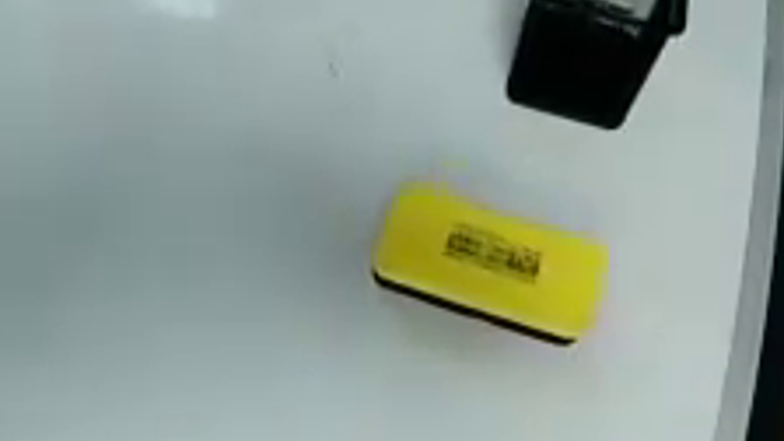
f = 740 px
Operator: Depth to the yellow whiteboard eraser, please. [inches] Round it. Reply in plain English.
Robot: The yellow whiteboard eraser sits 14 inches from the camera.
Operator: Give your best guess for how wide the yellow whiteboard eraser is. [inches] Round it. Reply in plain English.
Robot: The width across the yellow whiteboard eraser works out to 2 inches.
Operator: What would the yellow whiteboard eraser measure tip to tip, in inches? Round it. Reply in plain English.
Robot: The longest measurement of the yellow whiteboard eraser is around 4 inches.
